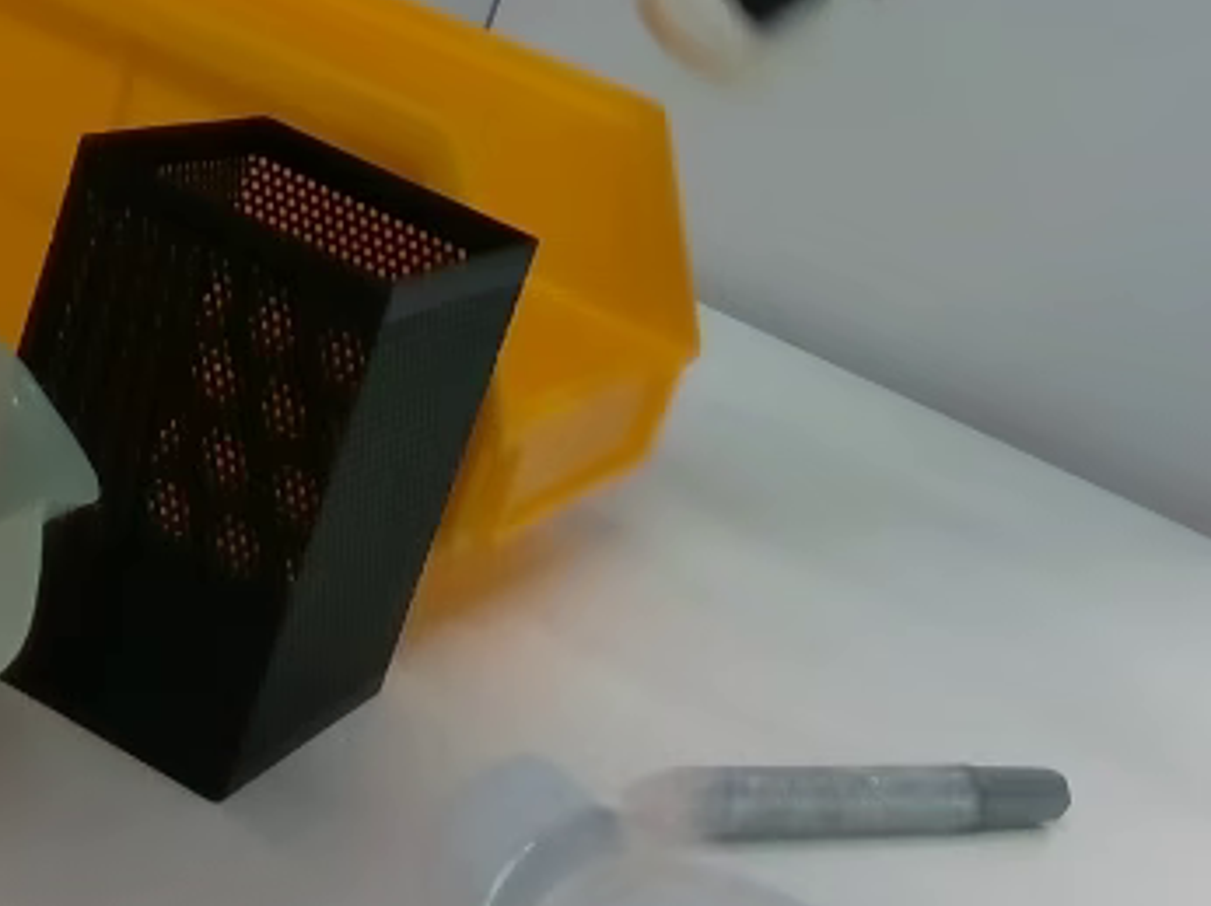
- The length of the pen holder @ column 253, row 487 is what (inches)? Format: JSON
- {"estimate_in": 5.2}
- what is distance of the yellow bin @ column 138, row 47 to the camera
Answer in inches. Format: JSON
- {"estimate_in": 20.0}
